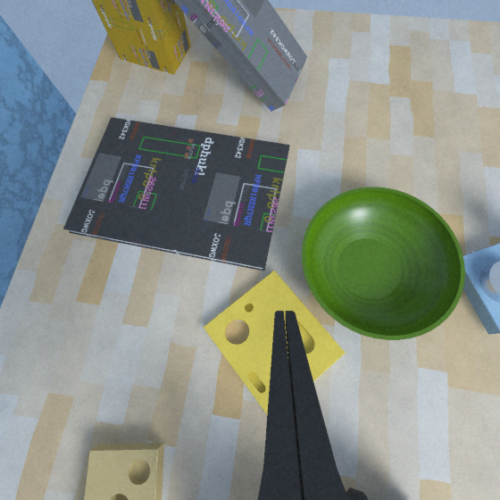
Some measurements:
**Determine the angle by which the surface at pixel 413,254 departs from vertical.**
About 62°.

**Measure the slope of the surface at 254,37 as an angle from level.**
About 46°.

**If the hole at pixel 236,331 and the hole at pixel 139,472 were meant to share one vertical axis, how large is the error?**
About 0.133m.

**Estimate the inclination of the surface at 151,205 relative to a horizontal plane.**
About 0°.

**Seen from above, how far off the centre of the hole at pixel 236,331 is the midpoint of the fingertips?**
About 0.034m.

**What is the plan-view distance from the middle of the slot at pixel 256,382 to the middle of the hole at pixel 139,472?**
About 0.115m.

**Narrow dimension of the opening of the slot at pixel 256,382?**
About 0.007m.

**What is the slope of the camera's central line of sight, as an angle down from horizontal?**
About 71°.

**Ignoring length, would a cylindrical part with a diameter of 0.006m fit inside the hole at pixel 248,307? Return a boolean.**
True

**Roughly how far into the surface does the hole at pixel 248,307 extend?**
About 0.006m.

